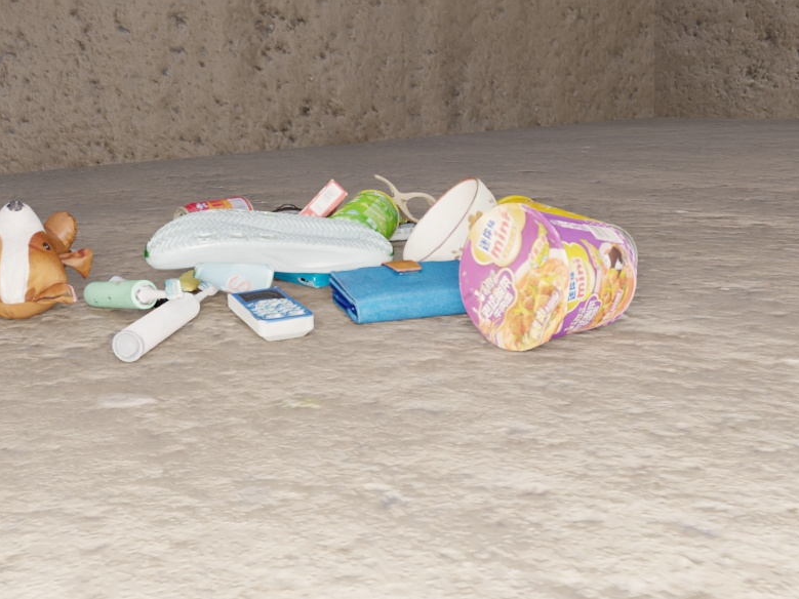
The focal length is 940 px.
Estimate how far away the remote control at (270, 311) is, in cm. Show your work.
Opposite edges: (227, 296), (313, 327)
Physical span parallel to the image plane ≈ 8.0 cm
Span in the image = √((313 − 227)² + (327 − 296)²) = 91 px
Distance = focal length × physical span ÷ span in the image = 940 × 8.0 ÷ 91 = 82.6 cm
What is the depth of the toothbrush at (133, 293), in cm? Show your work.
Opposite edges: (83, 291), (183, 295)
Physical span parallel to the image plane ≈ 9.1 cm
Span in the image = √((183 − 83)² + (295 − 291)²) = 100 px
Distance = focal length × physical span ÷ span in the image = 940 × 9.1 ÷ 100 = 85.5 cm
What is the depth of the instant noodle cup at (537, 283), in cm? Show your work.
Opposite edges: (458, 274), (636, 273)
Physical span parallel to the image plane ≈ 13.8 cm
Span in the image = √((636 − 458)² + (274 − 273)²) = 178 px
Distance = focal length × physical span ÷ span in the image = 940 × 13.8 ÷ 178 = 72.9 cm
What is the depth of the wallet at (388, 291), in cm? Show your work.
Opposite edges: (332, 299), (459, 286)
Physical span parallel to the image plane ≈ 11.6 cm
Span in the image = √((459 − 332)² + (299 − 286)²) = 128 px
Distance = focal length × physical span ÷ span in the image = 940 × 11.6 ÷ 128 = 85.2 cm
